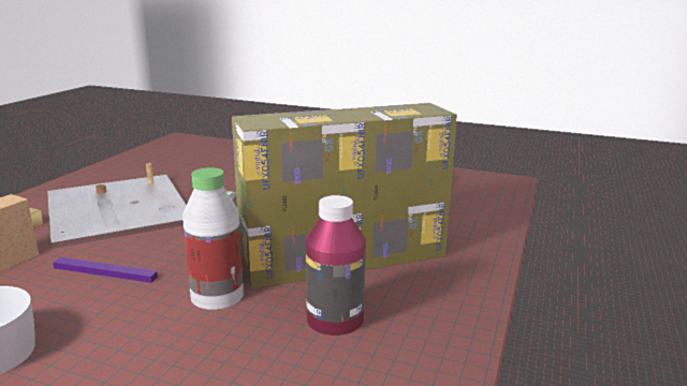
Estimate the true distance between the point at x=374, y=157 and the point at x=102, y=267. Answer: About 326mm
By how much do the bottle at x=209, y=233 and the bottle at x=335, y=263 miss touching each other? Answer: About 76mm
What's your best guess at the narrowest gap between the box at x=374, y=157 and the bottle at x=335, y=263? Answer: About 53mm
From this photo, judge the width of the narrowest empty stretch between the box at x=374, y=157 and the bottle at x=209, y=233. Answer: About 9mm
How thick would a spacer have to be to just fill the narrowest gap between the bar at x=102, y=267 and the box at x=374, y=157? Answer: About 92mm
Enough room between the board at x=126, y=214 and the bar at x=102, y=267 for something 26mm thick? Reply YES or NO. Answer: YES
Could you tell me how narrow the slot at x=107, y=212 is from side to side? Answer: About 18mm
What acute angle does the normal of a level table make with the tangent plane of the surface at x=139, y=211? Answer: About 90°
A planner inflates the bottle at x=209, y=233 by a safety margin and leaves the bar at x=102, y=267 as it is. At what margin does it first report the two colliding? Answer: About 53mm
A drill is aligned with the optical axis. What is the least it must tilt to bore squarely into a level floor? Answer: About 69°
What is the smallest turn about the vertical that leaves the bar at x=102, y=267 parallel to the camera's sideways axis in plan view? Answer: About 14°
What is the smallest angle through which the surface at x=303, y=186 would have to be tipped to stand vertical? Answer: About 0°
